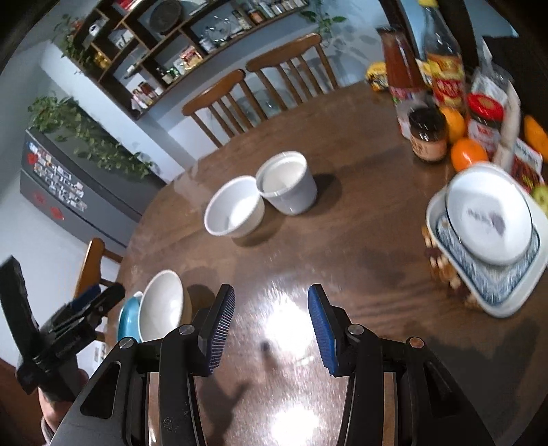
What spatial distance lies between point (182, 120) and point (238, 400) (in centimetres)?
157.2

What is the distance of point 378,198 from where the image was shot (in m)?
0.260

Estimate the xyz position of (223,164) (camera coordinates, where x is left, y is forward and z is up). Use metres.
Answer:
(0.136, 0.546, 0.193)

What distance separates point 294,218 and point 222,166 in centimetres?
32.3

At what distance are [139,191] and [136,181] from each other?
0.086 metres

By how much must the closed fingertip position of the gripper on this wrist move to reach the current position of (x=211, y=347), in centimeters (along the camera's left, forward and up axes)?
(2.5, -5.9, -0.7)

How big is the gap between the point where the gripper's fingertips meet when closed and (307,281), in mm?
136

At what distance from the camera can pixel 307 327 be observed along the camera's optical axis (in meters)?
0.226

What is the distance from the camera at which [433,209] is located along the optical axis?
0.169 meters

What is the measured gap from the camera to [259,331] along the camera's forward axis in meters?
0.253

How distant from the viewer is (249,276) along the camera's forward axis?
0.308 meters

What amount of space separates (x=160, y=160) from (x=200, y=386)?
1507 mm

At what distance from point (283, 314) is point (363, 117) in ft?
1.302

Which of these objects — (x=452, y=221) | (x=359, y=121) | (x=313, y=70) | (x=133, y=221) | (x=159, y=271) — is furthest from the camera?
(x=133, y=221)

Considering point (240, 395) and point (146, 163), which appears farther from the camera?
point (146, 163)

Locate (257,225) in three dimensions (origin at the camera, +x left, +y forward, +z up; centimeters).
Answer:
(2.5, 35.3, 1.4)

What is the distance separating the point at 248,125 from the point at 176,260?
0.989 metres

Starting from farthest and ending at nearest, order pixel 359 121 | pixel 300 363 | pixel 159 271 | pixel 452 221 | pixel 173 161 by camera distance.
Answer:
1. pixel 173 161
2. pixel 159 271
3. pixel 359 121
4. pixel 300 363
5. pixel 452 221

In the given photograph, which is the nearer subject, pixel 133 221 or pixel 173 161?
pixel 133 221

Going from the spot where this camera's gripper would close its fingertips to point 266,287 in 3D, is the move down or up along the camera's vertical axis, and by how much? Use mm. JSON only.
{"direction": "down", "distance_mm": 36}

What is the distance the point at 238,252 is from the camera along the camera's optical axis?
1.127 feet

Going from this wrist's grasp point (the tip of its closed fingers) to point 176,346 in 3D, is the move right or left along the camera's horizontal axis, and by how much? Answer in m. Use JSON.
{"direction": "left", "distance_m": 0.036}

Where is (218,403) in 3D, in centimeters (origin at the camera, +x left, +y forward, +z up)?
(7.5, 21.7, -23.6)

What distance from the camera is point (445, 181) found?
0.211 meters

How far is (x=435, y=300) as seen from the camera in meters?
0.163

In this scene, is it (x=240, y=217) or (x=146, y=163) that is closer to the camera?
(x=240, y=217)

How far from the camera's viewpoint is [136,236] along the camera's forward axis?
0.663m
